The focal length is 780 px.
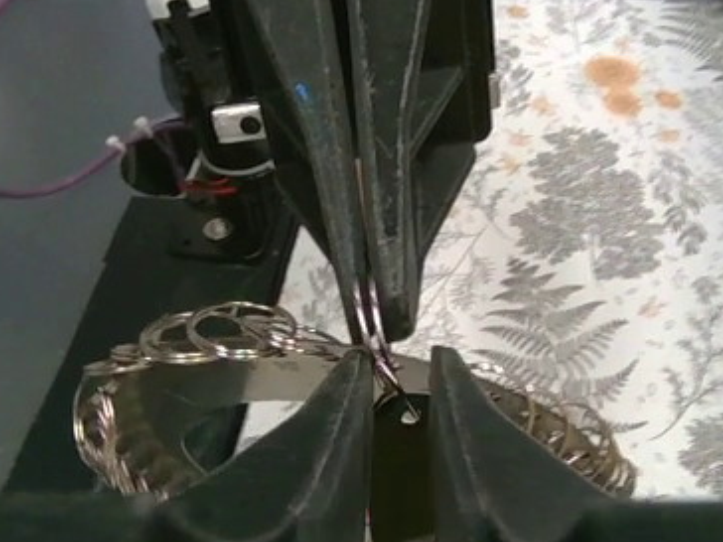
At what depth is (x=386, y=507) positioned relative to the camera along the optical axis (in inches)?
5.53

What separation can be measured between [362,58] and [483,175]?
1.425 feet

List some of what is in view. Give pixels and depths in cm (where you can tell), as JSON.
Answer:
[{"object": "dark key", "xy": [404, 469], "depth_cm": 13.9}, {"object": "small ring", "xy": [376, 310]}]

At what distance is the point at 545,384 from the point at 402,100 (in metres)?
0.34

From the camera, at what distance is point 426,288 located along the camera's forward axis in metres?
0.52

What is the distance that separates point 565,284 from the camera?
51.1 cm

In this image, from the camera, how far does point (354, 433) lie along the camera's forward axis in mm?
102

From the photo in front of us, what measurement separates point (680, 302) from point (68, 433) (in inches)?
15.25

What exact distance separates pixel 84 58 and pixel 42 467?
40.4 cm

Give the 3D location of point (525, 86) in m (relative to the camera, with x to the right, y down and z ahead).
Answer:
(0.137, -0.154, 0.644)

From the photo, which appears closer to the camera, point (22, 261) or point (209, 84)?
point (209, 84)

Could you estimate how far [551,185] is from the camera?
1.867 feet

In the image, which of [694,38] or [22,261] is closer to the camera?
[22,261]

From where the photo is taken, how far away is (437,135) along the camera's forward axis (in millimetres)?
197

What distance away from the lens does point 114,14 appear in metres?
0.76

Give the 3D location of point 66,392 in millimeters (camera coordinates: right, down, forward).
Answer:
(-180, 74, 489)

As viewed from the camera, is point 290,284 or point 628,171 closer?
point 290,284

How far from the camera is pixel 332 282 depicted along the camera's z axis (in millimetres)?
526
